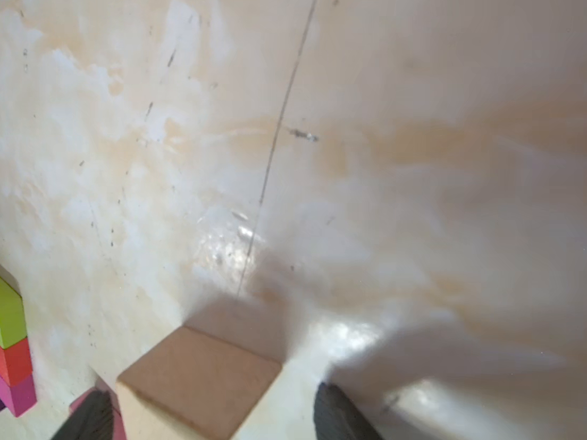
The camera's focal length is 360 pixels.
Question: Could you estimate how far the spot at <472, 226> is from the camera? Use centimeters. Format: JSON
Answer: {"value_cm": 7.9}

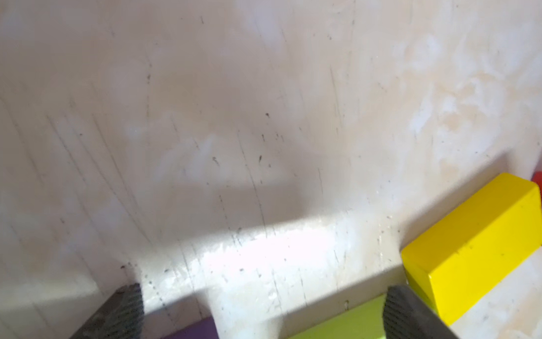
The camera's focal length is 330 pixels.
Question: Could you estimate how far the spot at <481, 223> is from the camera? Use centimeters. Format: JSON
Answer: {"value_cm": 13.7}

